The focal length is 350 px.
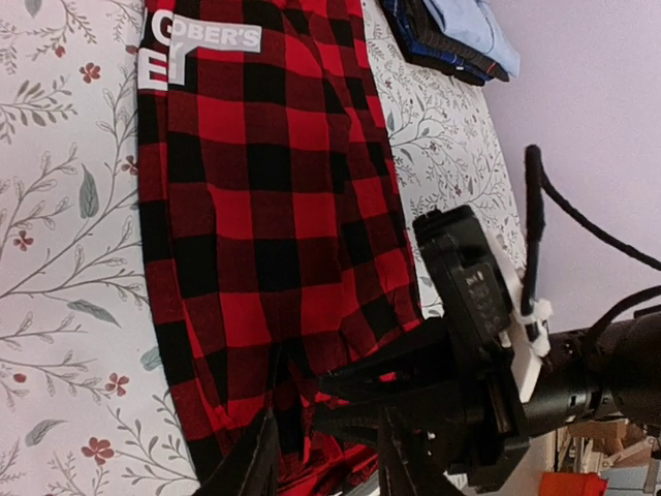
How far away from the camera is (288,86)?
0.276 meters

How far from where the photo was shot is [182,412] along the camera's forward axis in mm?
195

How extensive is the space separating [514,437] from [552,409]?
1.64 inches

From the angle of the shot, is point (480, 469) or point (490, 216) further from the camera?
point (490, 216)

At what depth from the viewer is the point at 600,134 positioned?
53.9 cm

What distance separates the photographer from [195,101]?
0.753 feet

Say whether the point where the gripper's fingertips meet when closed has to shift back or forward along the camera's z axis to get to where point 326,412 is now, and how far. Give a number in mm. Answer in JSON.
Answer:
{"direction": "forward", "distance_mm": 73}

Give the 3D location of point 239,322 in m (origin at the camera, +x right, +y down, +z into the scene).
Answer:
(-0.059, 0.053, 0.228)

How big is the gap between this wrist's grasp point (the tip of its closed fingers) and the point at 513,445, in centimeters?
8.6

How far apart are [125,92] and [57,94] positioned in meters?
0.051

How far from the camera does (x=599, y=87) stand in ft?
1.694

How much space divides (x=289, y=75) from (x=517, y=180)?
2.002ft

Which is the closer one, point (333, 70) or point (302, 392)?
point (302, 392)

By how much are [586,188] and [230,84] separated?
692 millimetres

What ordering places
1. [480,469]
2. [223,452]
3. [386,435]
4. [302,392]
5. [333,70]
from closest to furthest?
[386,435]
[480,469]
[223,452]
[302,392]
[333,70]

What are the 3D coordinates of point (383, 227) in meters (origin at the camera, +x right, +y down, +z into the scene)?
(0.056, -0.015, 0.345)

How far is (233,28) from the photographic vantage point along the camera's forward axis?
25.1 centimetres

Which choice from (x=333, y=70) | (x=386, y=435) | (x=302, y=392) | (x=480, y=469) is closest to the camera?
(x=386, y=435)

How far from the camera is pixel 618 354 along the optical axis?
5.16 inches

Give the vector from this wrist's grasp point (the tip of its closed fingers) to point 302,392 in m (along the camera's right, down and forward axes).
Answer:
(-0.018, 0.055, 0.145)

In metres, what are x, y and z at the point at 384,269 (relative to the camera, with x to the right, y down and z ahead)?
(0.055, 0.025, 0.334)

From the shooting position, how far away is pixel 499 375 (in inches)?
5.75

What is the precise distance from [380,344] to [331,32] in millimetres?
324

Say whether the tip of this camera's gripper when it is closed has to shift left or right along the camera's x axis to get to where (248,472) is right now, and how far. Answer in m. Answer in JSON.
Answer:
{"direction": "left", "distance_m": 0.017}

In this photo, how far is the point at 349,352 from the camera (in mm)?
285

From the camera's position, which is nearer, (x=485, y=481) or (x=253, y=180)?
(x=485, y=481)

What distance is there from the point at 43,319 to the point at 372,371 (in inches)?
7.56
